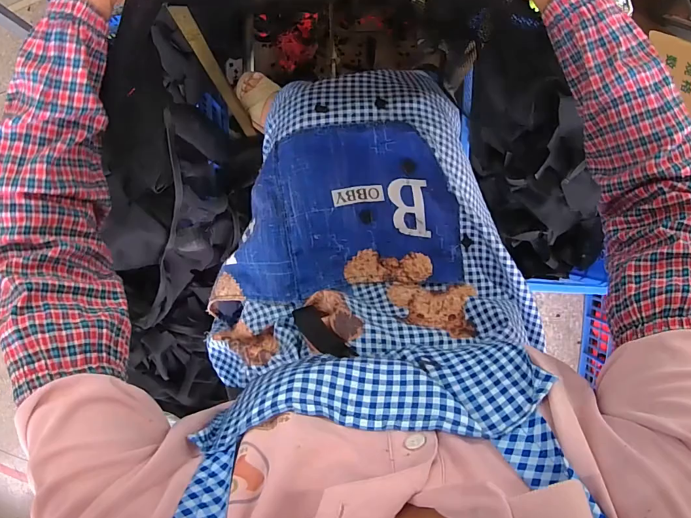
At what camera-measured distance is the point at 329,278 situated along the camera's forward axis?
0.45m

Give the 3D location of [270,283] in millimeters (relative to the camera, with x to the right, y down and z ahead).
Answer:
(-81, 27, 430)

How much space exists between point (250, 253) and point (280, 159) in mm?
107

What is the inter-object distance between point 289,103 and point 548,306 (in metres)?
0.97

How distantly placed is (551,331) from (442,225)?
34.11 inches

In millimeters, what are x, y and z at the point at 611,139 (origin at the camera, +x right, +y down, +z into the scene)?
(200, -84, 243)

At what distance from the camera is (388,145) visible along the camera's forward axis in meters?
0.41

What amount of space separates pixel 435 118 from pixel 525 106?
14.38 inches

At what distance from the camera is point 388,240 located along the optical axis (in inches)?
17.37

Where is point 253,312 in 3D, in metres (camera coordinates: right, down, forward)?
(-0.103, 0.061, 0.444)

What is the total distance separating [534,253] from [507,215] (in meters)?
0.12

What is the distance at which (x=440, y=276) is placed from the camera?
17.20 inches

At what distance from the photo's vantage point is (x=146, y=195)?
2.320ft

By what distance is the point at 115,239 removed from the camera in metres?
0.70

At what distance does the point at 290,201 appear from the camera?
41.1cm

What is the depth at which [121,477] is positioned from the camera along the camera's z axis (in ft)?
0.55

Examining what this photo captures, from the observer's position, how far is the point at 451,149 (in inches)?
16.93

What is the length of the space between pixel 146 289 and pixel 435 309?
67.9cm
